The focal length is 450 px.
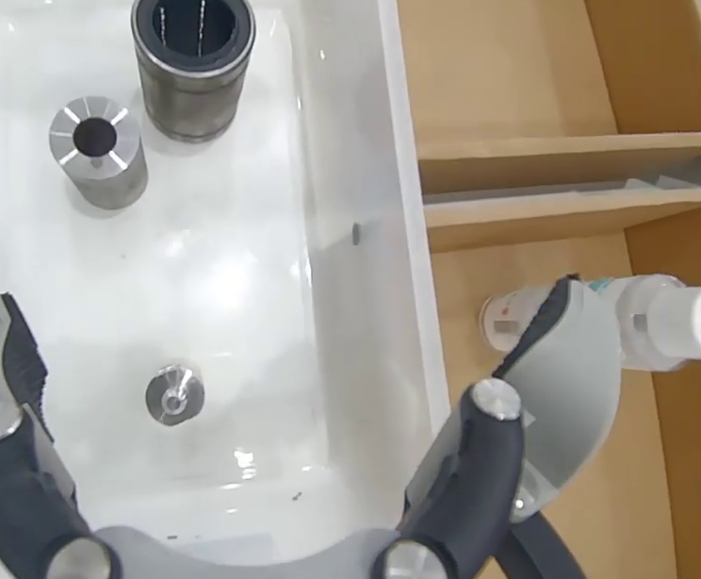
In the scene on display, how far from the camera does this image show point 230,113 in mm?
222

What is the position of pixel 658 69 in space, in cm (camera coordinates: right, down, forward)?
(19.2, -13.7, 29.6)

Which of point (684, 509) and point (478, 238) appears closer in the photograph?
point (478, 238)

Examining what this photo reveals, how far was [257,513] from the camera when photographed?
0.234 metres

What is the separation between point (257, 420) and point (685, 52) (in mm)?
328

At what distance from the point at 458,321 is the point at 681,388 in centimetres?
15.0

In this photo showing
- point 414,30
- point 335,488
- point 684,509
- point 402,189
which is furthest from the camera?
point 684,509

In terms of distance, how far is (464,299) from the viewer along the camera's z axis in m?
0.279

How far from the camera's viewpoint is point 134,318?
0.219 m

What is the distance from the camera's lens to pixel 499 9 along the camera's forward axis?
0.997ft

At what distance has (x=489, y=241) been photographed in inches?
10.56

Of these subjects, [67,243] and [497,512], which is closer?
[497,512]

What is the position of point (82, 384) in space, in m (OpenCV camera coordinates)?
(-0.135, 0.049, 0.208)

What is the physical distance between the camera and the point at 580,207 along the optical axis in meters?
0.229

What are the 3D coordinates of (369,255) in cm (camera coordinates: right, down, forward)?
(0.7, -1.5, 19.4)

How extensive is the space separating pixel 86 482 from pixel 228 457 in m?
0.071

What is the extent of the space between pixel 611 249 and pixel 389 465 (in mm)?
219

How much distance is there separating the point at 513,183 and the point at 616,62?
132mm

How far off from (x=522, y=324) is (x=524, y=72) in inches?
6.82

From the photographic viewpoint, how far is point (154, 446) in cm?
21.9

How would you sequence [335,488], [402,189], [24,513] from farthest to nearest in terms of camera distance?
[335,488]
[402,189]
[24,513]

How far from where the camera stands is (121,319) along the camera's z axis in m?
0.217

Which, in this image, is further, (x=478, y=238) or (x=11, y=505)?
(x=478, y=238)
